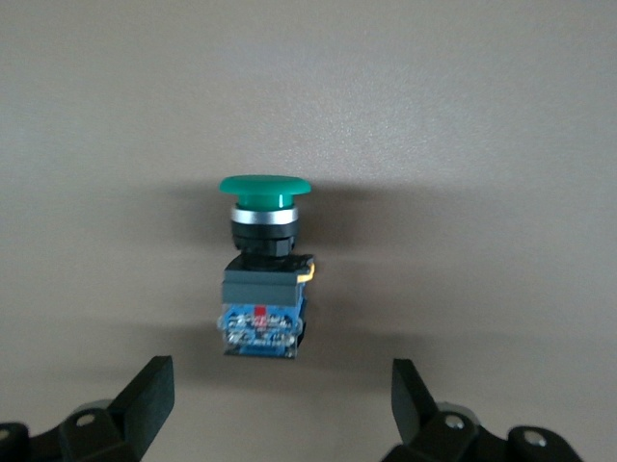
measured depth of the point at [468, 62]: 16.7 cm
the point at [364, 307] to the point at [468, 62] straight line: 12.5 cm
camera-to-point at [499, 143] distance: 17.2 cm
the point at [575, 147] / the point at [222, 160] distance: 16.5 cm
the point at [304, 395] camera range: 20.0 cm
